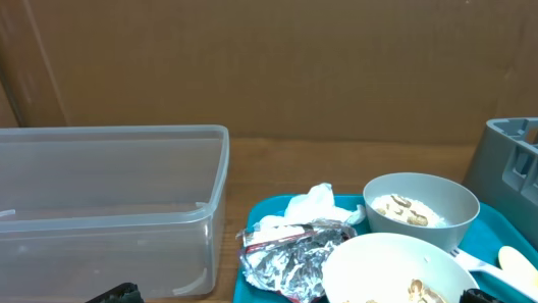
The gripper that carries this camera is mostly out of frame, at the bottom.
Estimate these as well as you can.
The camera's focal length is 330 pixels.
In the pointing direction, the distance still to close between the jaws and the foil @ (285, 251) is 7 inches.
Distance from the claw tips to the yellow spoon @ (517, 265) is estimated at 12 inches.
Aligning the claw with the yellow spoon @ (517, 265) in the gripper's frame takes 8 inches right and 6 inches down.
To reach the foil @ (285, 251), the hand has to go left.
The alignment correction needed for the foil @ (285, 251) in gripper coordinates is 1 inch left and 5 inches down.
